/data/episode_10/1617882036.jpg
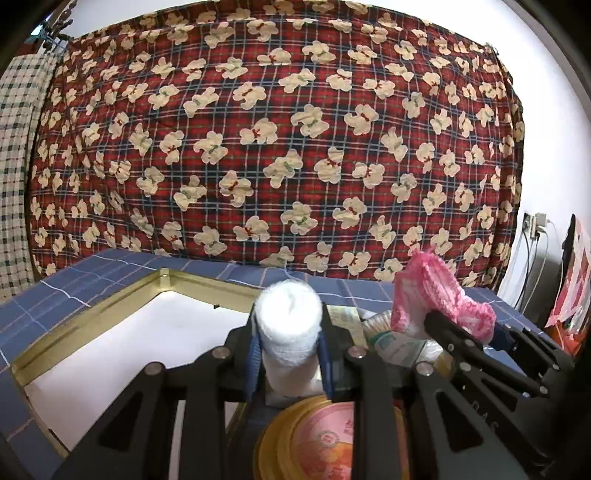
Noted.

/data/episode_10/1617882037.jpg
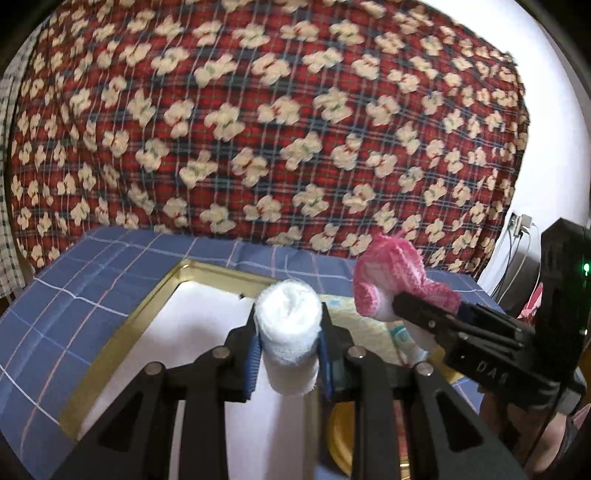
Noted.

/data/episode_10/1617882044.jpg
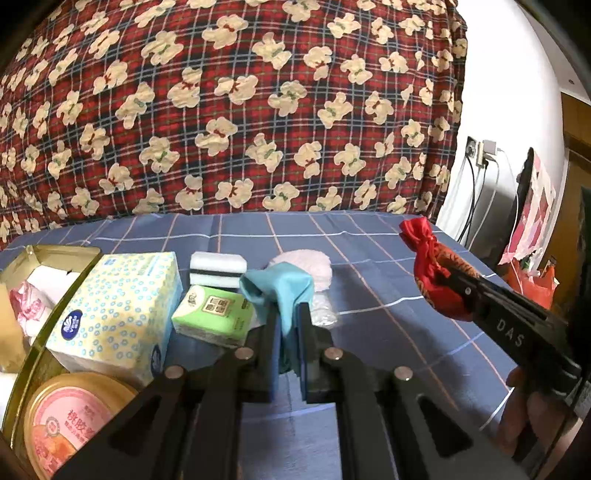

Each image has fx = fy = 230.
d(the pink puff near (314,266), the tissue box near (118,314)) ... 7.3 inches
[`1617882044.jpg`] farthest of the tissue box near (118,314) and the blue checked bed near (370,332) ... the blue checked bed
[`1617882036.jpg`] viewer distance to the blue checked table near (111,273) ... 13.9 inches
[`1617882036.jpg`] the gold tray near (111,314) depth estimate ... 8.1 inches
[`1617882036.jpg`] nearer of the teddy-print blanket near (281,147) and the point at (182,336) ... the point at (182,336)
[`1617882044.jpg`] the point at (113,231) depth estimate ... 12.7 inches
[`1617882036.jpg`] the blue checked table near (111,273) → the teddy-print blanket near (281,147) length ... 17.0 inches
